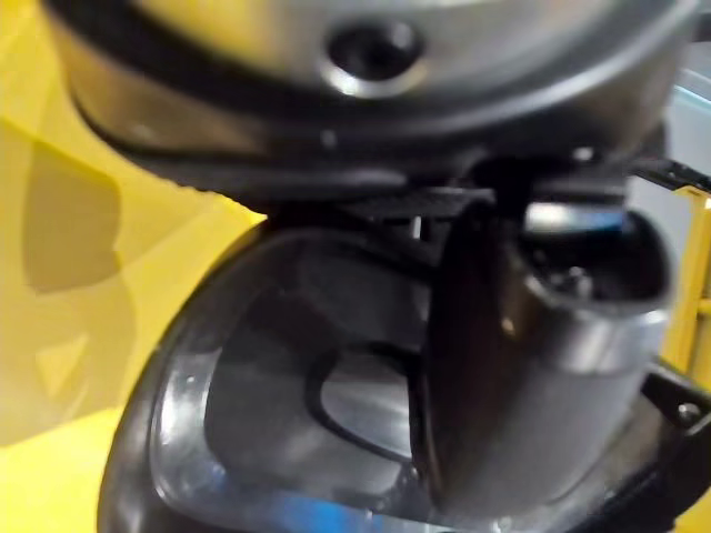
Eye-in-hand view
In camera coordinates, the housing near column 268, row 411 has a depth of 9.8 cm.
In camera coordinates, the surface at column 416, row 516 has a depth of 11.2 cm.
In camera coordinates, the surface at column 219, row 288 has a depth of 8.4 cm.
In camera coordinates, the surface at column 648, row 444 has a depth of 10.6 cm.
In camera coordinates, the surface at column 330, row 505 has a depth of 10.7 cm.
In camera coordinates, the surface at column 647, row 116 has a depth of 4.8 cm.
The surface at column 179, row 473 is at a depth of 9.3 cm.
